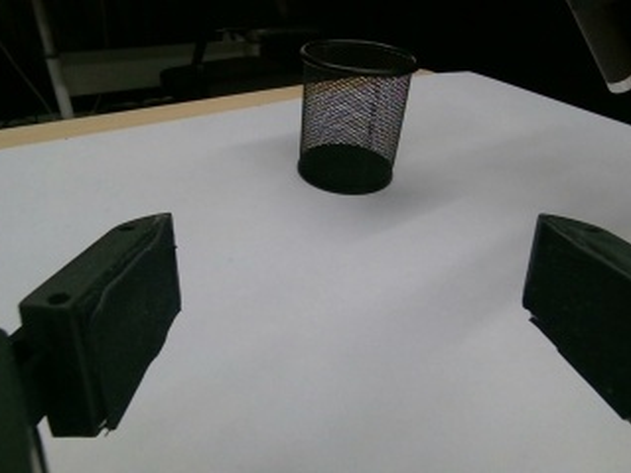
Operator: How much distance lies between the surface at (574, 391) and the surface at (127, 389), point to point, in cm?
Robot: Looks like 21.7 centimeters.
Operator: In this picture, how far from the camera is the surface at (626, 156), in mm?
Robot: It's about 458 millimeters away.
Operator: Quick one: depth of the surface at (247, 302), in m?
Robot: The surface at (247, 302) sits about 0.245 meters away.
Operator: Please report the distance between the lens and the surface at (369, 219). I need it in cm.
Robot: I'd estimate 32.3 centimeters.
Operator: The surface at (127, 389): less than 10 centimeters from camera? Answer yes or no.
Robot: Yes
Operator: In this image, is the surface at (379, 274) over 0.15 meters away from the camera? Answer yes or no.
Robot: Yes
